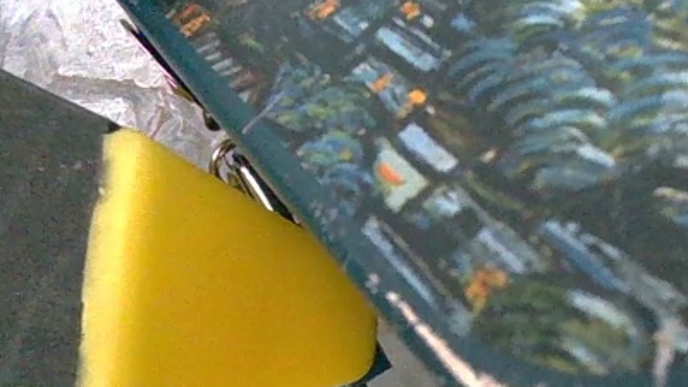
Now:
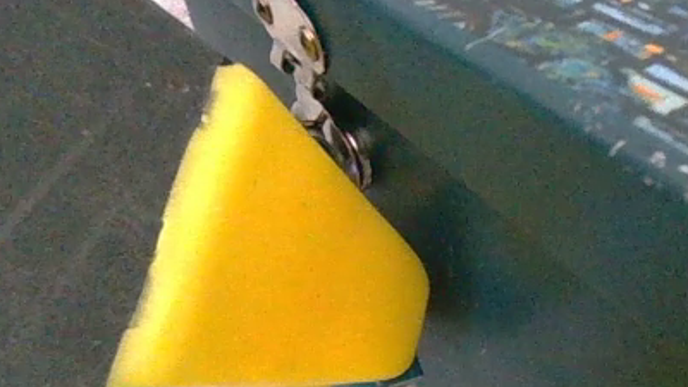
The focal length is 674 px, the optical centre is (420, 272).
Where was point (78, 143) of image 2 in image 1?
moved
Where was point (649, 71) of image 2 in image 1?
moved
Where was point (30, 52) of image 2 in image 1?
moved
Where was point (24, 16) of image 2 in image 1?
moved
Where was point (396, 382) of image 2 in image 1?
on the gripper
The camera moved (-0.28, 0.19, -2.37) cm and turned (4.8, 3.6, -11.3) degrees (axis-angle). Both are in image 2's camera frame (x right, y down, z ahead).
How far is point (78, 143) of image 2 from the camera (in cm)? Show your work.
Match in image 1: it moved, so can't triangulate
Depth by eye ~ 6.2 cm
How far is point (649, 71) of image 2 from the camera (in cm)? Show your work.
Match in image 1: it moved, so can't triangulate
Depth by eye ~ 5.8 cm
